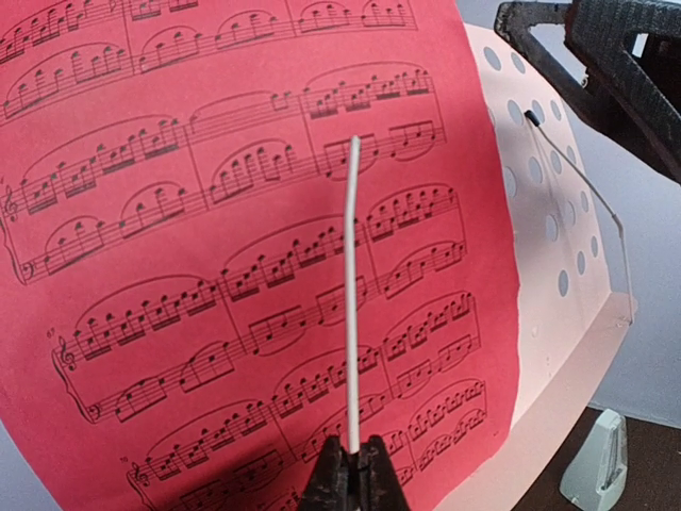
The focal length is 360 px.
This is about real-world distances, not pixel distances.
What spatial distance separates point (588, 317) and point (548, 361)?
3.14 inches

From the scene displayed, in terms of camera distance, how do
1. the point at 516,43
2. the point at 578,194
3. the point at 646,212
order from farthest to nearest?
1. the point at 646,212
2. the point at 578,194
3. the point at 516,43

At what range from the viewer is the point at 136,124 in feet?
0.295

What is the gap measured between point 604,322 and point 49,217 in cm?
36.5

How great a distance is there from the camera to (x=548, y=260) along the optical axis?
0.732ft

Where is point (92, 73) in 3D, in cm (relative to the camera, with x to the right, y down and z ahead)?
(-8.1, -6.0, 8.1)

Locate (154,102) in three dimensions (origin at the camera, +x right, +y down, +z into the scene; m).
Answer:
(-0.061, -0.051, 0.092)

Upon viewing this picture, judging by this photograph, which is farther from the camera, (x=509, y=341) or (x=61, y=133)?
(x=509, y=341)

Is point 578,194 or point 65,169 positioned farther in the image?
point 578,194

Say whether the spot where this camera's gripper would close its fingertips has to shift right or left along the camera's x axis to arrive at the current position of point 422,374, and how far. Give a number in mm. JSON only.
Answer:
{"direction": "right", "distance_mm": 31}

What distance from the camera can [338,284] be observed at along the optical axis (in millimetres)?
127

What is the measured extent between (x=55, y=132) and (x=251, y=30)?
0.073m

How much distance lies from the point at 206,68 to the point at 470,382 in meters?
0.177

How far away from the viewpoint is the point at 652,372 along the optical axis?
1.843ft

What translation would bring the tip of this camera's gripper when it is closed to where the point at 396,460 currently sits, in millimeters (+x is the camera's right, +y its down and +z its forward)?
(19, 33, 49)

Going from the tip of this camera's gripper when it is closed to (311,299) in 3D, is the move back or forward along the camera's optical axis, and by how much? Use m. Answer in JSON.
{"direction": "forward", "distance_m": 0.028}

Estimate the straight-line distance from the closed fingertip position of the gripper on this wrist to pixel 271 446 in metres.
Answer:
0.036

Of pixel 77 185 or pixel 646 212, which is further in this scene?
pixel 646 212

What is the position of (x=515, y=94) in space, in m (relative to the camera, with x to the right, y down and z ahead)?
(0.120, -0.124, 0.220)

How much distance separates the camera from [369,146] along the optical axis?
13.1cm

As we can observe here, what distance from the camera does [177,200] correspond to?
0.320ft

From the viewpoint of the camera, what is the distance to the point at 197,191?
0.100 m

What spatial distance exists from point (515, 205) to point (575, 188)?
10.5 centimetres

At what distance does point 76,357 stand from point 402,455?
0.134 m

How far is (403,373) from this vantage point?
5.68 inches

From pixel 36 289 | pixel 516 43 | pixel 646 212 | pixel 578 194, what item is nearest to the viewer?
pixel 36 289

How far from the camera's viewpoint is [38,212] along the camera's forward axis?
3.02 inches
